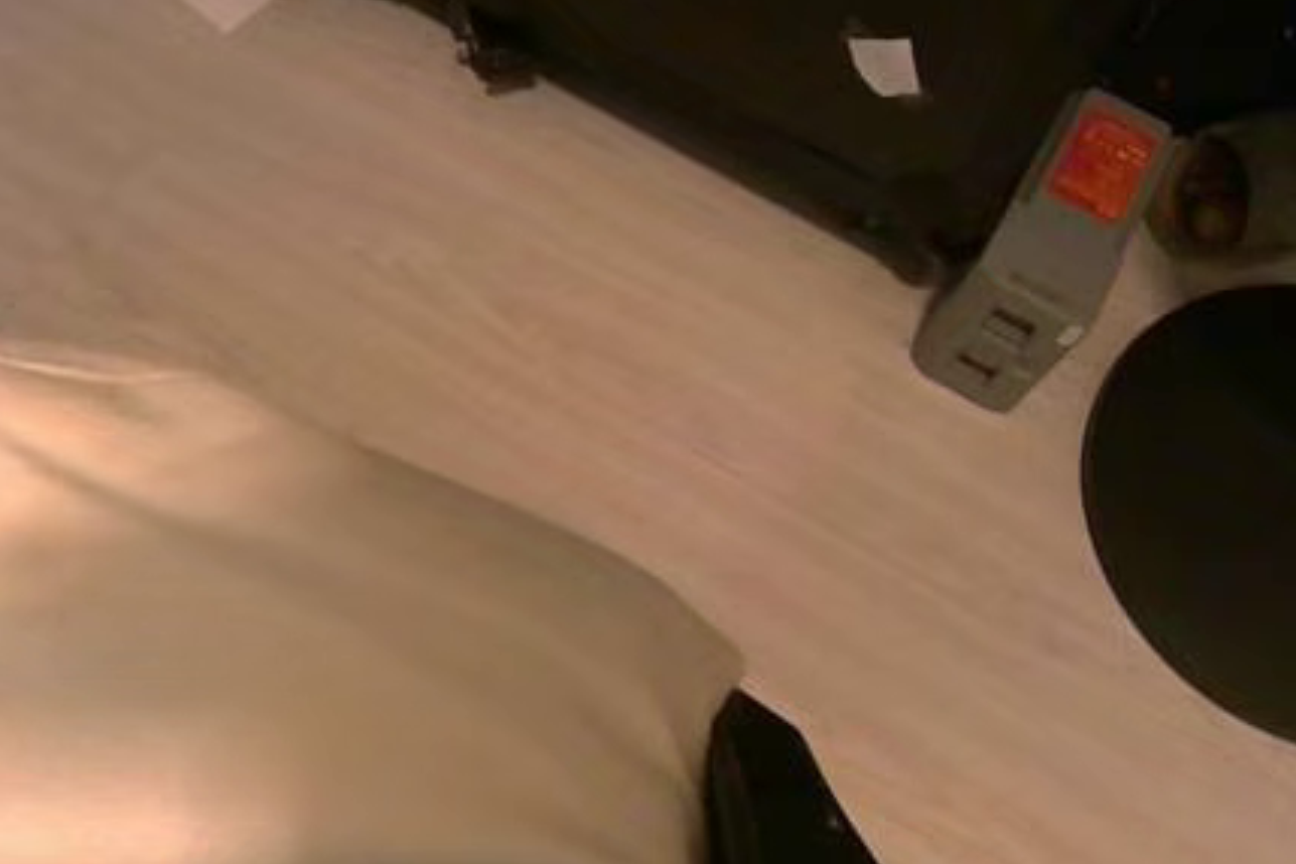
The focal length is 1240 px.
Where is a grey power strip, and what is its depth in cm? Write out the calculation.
Location: (1037, 249)
Endpoints: (1002, 220), (1107, 291)
Apparent size = √((1107 − 1002)² + (291 − 220)²) = 127 px
Real size ≈ 7.2 cm
Depth = focal length × real size / apparent size = 1240 × 7.2 / 127 = 70.3 cm
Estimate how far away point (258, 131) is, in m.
0.862
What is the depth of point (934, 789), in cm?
74.3
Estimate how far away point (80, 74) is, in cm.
87.0
